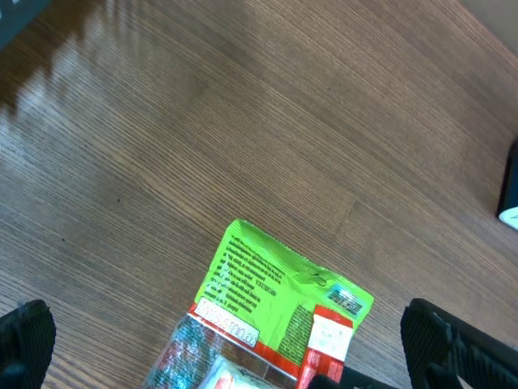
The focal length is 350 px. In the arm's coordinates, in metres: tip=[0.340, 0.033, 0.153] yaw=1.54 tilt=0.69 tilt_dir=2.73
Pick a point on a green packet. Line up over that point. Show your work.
Green packet: at (266, 286)
Where the gripper would land: (159, 280)
Offset right in the picture ~ 0.074 m
Offset up in the picture ~ -0.004 m
Picture right, in the arm's axes = (cos(yaw), sin(yaw)) = (cos(1.54), sin(1.54)) = (0.031, 1.000)
Picture up, in the arm's axes = (-sin(yaw), cos(yaw)) = (-1.000, 0.031)
Move = offset right * picture right + offset up * picture up = 0.074 * (0.031, 1.000) + (-0.004) * (-1.000, 0.031) = (0.006, 0.074) m
Goal = tip + move = (0.340, 0.033) + (0.006, 0.074) = (0.346, 0.107) m
Distance to move = sqrt(0.006**2 + 0.074**2) = 0.074 m
Lined up before moving (within 0.02 m)? 0.074 >= 0.02, so no
